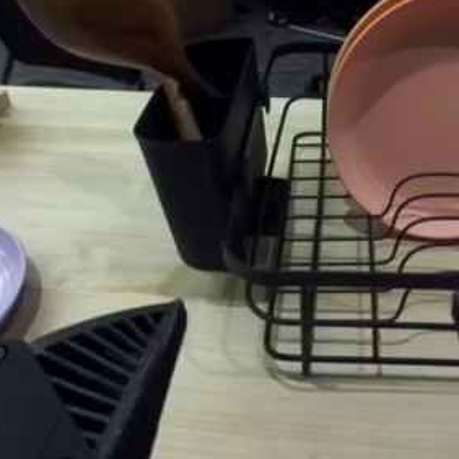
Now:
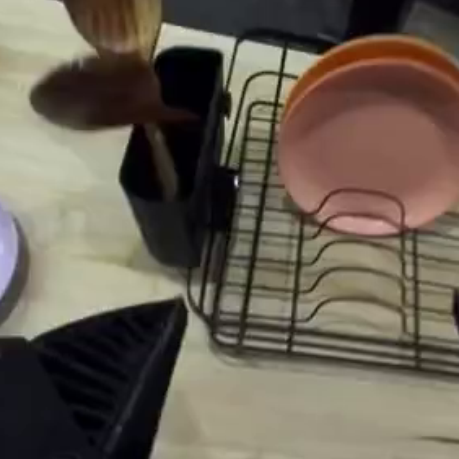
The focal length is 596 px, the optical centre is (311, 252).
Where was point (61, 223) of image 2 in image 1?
[82, 260]
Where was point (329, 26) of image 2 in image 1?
hidden
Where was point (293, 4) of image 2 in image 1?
hidden
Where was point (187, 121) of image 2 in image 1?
[220, 99]
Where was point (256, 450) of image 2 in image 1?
out of view
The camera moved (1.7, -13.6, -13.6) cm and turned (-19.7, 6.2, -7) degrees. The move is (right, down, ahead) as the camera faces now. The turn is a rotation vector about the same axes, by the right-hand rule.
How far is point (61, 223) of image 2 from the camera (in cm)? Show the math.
Match in image 1: (82, 260)
Lens distortion: small
Without the rotation = (82, 260) rotated by (19.7, -6.2, 7) degrees = (0, 6)
Shift in y = 6 - 223 = -217 px
Pixels from centre = 6 - 252 = -246 px
Depth = (focal length * move down - pixels from centre * move ahead) / shift = (596 * (-13.6) - (-246) * (-13.6)) / (-217) = (-8105.6 - 3345.6) / (-217) = -11451.2 / (-217) = 52.8 cm
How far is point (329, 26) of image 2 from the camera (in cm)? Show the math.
Match in image 1: hidden, so can't triangulate
Estimated depth ~ 198.3 cm
